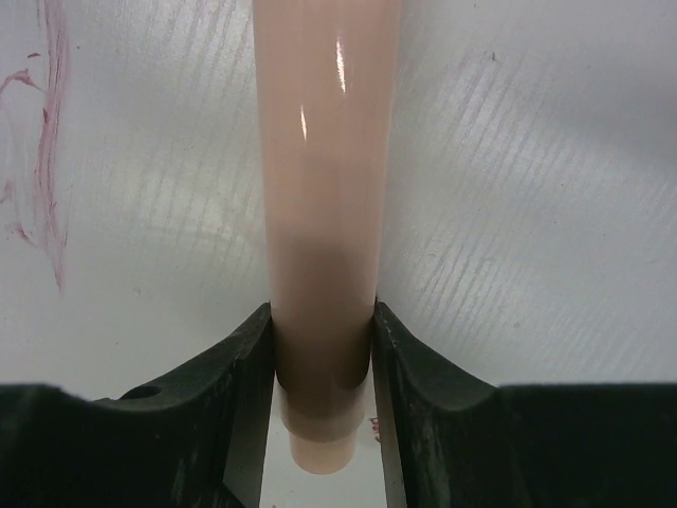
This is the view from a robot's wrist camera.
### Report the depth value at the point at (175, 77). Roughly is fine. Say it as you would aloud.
eleven centimetres

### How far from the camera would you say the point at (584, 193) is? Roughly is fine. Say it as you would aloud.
twelve centimetres

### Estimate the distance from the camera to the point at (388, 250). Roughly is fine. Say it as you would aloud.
thirteen centimetres

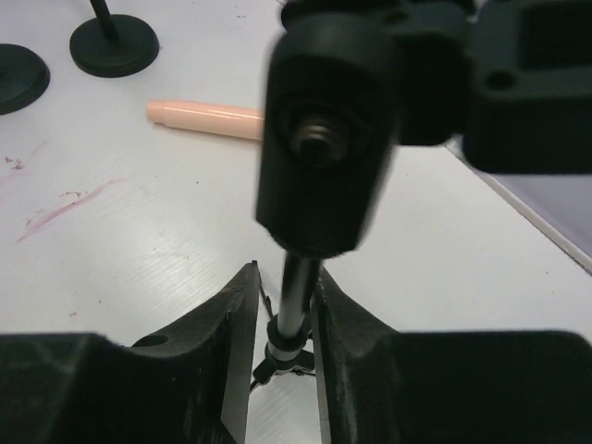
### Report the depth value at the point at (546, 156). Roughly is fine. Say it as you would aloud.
seven centimetres

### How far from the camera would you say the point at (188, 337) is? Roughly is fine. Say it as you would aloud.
eight centimetres

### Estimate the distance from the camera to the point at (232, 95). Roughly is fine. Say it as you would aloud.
forty-six centimetres

